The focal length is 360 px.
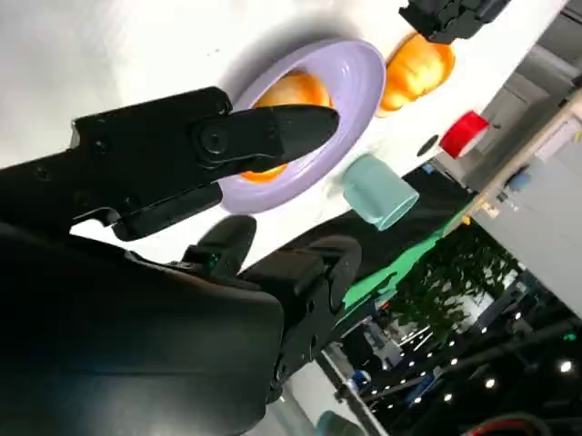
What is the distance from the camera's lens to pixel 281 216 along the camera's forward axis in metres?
0.500

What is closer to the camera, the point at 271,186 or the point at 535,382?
the point at 271,186

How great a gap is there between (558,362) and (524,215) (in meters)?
3.080

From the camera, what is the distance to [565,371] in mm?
4147

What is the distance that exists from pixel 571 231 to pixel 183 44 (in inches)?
101.46

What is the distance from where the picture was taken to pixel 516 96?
1.810 meters

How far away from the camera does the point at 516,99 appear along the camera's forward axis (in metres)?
1.809

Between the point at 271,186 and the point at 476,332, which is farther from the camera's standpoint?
the point at 476,332

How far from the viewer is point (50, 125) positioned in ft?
0.635

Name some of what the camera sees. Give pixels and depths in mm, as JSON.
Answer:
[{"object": "plate", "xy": [354, 82], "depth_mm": 342}, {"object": "mug", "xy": [377, 192], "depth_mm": 497}]

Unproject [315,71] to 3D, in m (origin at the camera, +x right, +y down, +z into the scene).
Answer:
(0.020, -0.125, 0.295)

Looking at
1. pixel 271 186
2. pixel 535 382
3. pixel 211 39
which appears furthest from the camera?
pixel 535 382

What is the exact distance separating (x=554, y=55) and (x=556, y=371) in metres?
4.103

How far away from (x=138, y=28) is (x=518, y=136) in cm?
211.4

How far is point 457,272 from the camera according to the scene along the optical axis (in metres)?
4.021

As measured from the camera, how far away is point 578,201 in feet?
6.478

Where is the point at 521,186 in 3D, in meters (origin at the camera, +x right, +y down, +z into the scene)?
(1.348, -0.203, 2.069)

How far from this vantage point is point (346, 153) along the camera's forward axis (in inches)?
16.09
